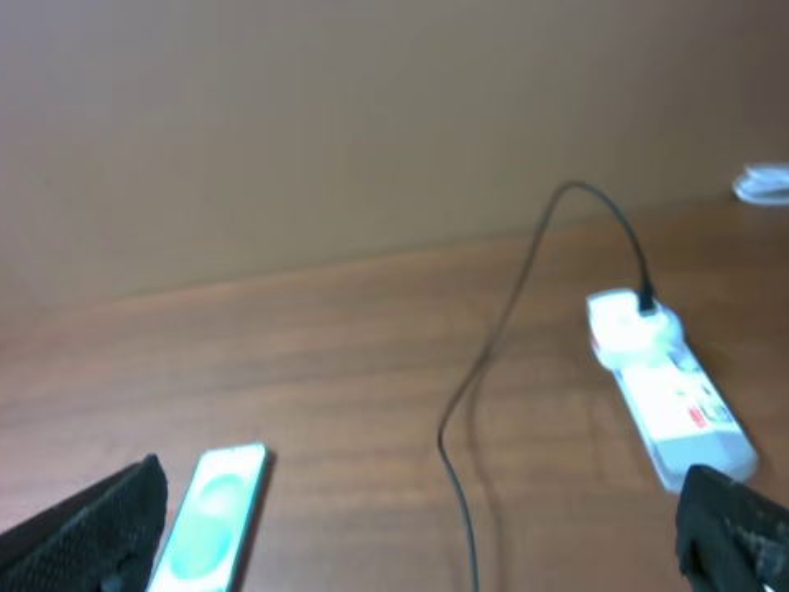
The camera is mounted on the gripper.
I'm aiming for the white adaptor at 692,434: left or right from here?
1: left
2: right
2
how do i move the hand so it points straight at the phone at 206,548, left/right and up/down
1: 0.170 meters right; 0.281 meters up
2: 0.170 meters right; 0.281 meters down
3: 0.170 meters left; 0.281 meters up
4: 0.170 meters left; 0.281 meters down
4
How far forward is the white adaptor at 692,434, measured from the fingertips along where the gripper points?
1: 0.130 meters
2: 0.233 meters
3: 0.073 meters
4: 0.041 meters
2
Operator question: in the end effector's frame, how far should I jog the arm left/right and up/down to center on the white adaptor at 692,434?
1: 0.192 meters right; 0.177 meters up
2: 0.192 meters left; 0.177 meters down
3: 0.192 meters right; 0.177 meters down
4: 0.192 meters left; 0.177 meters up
3
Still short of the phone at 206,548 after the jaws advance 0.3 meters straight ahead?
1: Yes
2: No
2
